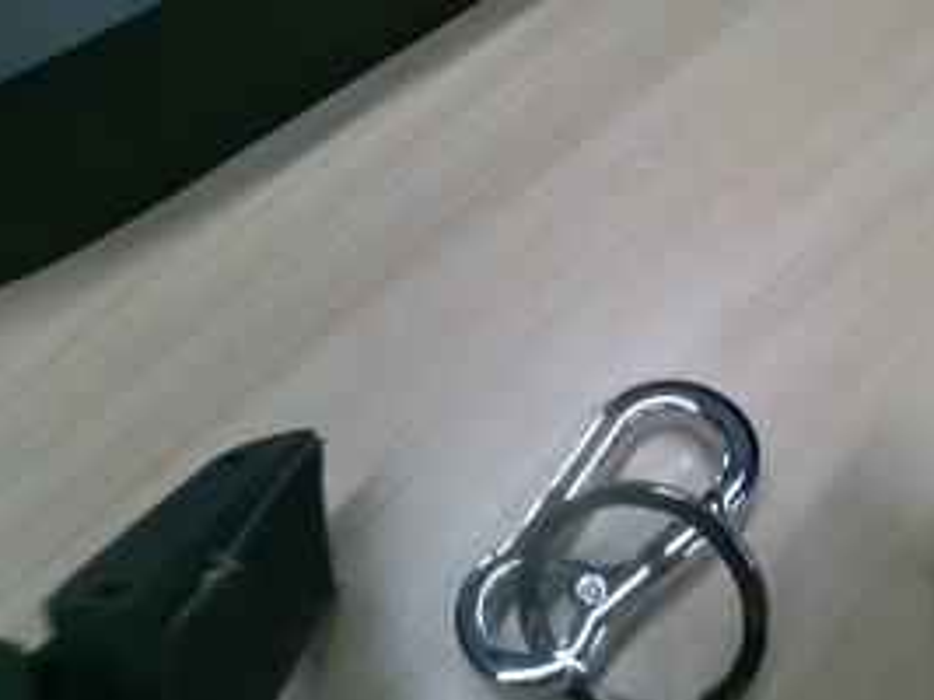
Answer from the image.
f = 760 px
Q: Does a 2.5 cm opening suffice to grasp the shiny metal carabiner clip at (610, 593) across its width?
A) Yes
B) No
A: B)
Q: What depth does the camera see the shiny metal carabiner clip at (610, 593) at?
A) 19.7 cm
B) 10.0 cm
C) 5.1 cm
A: B)
